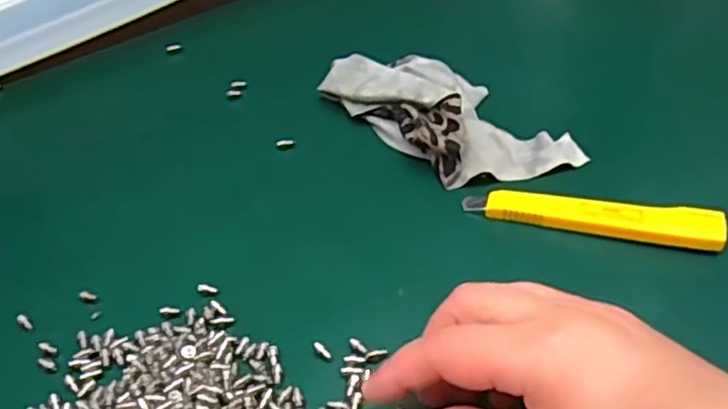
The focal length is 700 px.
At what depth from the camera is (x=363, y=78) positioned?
1.455 ft

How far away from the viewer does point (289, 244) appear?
37.7cm

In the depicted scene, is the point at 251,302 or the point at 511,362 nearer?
the point at 511,362

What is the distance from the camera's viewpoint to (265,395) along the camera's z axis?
0.303m

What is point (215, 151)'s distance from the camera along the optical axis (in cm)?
43.8

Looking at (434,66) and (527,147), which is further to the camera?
(434,66)

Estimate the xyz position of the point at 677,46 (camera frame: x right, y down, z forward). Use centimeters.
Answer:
(26.1, -13.1, 61.0)

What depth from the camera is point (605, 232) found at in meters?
0.364

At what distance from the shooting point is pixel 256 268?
36.4 cm

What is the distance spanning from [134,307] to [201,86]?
0.194m

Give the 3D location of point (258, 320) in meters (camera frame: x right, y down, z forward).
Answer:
(-0.052, 0.057, 0.337)

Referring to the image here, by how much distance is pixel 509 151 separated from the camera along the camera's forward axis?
41.4 centimetres

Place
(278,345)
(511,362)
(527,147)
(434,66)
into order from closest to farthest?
(511,362) → (278,345) → (527,147) → (434,66)

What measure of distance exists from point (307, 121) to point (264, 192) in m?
0.068

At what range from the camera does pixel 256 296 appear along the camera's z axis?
0.350m

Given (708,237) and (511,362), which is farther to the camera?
(708,237)

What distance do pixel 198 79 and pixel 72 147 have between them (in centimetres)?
9.9

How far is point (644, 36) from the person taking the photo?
62.3 cm

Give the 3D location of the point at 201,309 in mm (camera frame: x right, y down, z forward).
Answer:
(-82, 52, 342)

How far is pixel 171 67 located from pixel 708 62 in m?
0.432

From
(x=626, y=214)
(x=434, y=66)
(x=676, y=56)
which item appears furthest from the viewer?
(x=676, y=56)

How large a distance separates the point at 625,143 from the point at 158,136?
16.68 inches

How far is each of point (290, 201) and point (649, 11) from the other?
1.274ft
